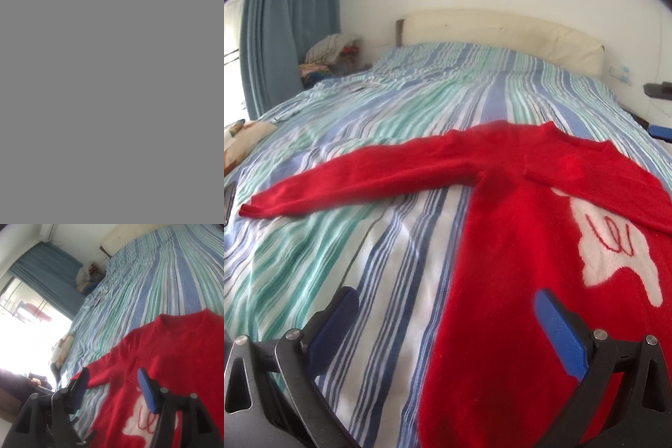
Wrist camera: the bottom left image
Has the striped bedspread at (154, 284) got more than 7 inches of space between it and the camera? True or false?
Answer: true
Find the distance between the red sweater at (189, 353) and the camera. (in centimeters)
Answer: ~17.0 centimeters
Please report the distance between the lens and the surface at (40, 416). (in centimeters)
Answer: ~4.5 centimeters
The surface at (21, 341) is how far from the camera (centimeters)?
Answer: ~171.8 centimeters
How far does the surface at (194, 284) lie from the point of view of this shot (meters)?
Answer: ~0.222 meters
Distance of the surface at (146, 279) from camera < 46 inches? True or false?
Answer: true
